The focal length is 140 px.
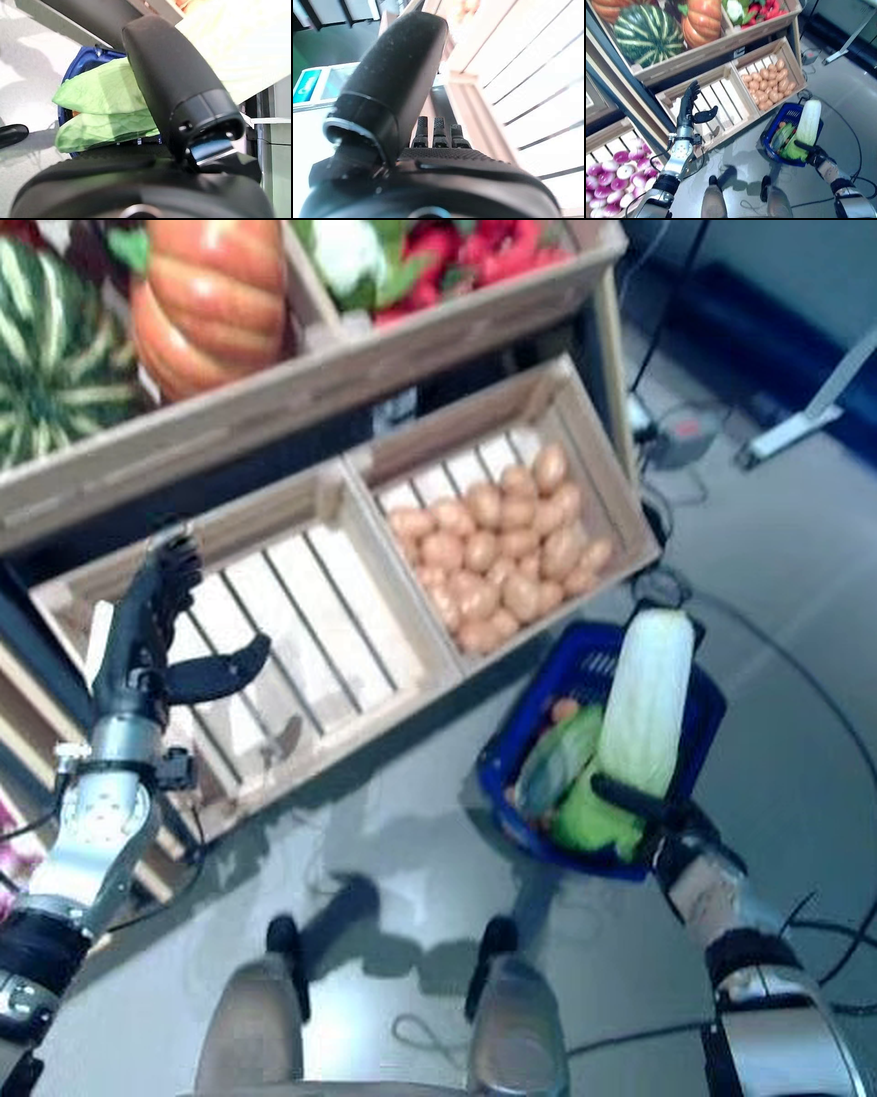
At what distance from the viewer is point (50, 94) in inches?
16.38
